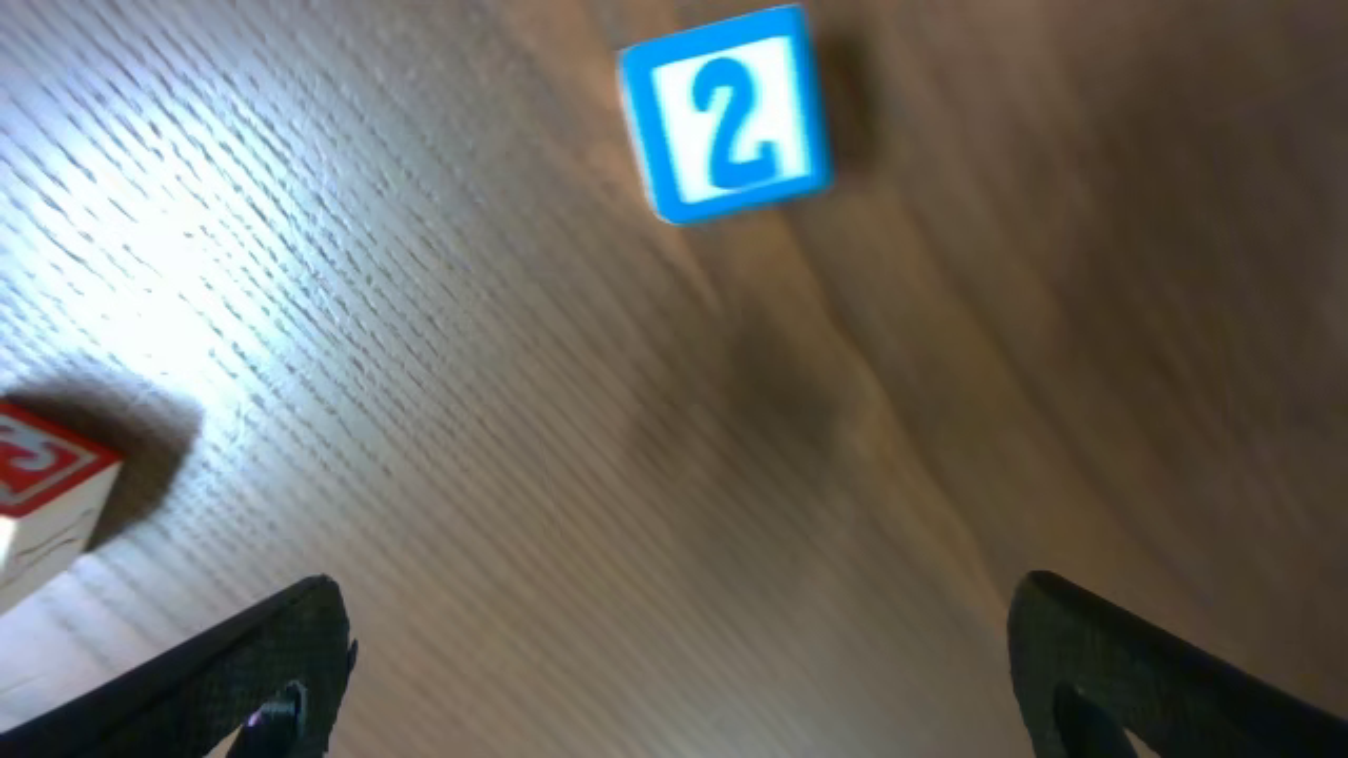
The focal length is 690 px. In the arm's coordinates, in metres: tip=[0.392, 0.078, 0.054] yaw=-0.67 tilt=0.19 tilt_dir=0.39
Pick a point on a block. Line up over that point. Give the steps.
Block: pixel (719, 83)
Going straight down, the gripper lands at: (641, 448)
Offset right in the image ~ 0.012 m
Offset up in the image ~ 0.076 m
Image right, in the arm's axes = (cos(yaw), sin(yaw)) = (cos(-0.67), sin(-0.67)) = (0.784, -0.621)
Image up, in the arm's axes = (-sin(yaw), cos(yaw)) = (0.621, 0.784)
Move = offset right * image right + offset up * image up = 0.012 * (0.784, -0.621) + 0.076 * (0.621, 0.784) = (0.057, 0.052) m
Goal = tip + move = (0.392, 0.078) + (0.057, 0.052) = (0.449, 0.130) m
Length of the move = sqrt(0.057**2 + 0.052**2) = 0.077 m
Lined up already (within 0.02 m)? 0.077 >= 0.02, so no
